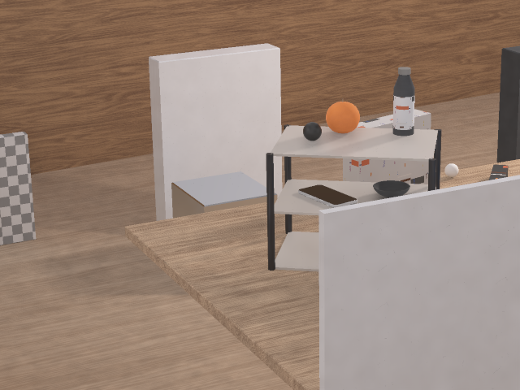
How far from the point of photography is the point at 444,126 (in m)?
6.996

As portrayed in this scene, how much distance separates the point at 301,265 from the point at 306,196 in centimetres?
16.9

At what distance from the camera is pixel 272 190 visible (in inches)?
111.92

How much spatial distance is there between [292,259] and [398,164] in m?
0.584

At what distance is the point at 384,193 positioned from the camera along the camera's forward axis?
292.3cm

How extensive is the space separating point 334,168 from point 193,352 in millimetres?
2206

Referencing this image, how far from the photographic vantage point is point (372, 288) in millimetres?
2218

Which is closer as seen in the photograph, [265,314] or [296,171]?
[265,314]

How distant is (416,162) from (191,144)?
1.971 metres

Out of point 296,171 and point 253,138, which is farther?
point 296,171

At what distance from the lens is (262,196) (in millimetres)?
4727

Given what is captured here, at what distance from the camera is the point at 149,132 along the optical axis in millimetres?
6547

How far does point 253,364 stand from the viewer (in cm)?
415.8

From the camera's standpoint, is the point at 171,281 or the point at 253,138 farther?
the point at 253,138

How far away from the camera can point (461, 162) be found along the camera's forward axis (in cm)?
631.7

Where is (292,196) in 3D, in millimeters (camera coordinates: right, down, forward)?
(79, 3, 2968)

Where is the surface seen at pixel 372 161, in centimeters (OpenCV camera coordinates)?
(30.4, -9.1, 332.5)
